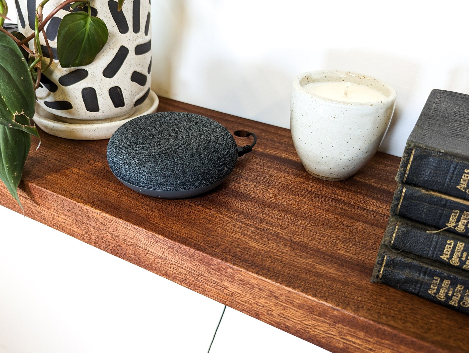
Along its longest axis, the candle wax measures 65 mm.
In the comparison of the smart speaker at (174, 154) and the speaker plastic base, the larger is the smart speaker.
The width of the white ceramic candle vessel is 76 mm.
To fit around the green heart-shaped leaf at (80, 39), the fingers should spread 44 mm.
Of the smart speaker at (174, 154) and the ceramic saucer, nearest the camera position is the smart speaker.
